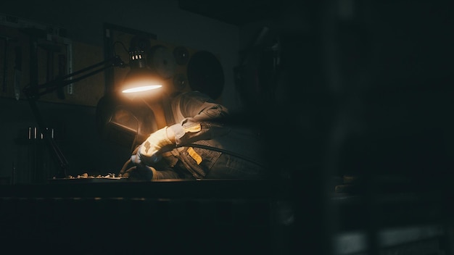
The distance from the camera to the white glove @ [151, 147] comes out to 296 cm.
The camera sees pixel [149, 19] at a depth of 409 cm.
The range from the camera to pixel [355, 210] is 155 cm.
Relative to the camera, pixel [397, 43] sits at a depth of 142 cm.
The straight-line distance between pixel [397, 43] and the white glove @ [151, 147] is 171 cm.
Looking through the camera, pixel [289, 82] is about 139 cm away.
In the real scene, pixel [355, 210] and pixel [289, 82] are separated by 37 cm, point to point.
